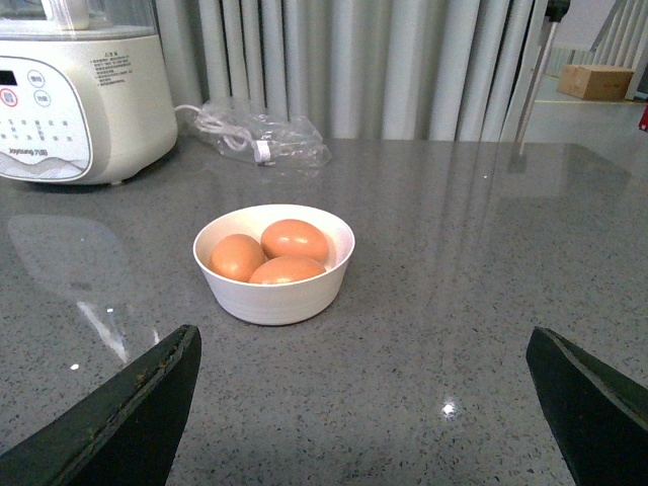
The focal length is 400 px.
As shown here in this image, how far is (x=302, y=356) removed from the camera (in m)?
0.263

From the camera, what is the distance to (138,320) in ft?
0.959

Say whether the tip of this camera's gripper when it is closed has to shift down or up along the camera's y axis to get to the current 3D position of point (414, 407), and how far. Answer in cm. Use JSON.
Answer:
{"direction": "down", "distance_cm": 6.9}

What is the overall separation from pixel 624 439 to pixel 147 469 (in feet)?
0.291

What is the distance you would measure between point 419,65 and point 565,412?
0.655 m

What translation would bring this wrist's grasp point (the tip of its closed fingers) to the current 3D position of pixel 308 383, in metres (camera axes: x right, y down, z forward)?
(-0.018, 0.060, 0.145)

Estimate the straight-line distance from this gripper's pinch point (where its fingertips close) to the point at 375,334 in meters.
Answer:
0.187

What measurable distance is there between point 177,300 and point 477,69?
59.5cm

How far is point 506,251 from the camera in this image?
1.249 feet

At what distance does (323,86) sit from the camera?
68.8 cm

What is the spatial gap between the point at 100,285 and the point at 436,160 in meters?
0.480

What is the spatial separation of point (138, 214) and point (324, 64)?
0.406 metres

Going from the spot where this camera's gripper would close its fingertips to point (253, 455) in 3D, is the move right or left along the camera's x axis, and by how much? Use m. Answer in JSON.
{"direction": "left", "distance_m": 0.044}

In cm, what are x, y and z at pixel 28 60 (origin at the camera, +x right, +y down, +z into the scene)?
(-29.4, -18.6, 39.6)

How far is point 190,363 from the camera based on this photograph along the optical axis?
0.094 m

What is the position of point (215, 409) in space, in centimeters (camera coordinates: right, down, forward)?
(-6.2, 9.2, 22.7)

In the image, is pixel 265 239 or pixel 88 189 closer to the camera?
pixel 265 239

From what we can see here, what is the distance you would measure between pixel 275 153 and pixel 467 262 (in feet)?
1.063

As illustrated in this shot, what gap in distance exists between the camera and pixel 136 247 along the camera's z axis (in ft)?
1.251

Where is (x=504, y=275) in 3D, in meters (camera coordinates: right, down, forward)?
(0.155, 0.024, 0.347)

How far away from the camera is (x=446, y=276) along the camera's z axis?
0.344 m

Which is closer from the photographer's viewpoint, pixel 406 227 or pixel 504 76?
pixel 406 227

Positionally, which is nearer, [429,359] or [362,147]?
[429,359]

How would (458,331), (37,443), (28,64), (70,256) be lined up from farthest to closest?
(28,64), (70,256), (458,331), (37,443)

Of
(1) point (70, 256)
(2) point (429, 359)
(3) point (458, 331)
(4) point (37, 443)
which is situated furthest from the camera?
(1) point (70, 256)

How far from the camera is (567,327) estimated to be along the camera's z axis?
0.952ft

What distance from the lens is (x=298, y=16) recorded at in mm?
602
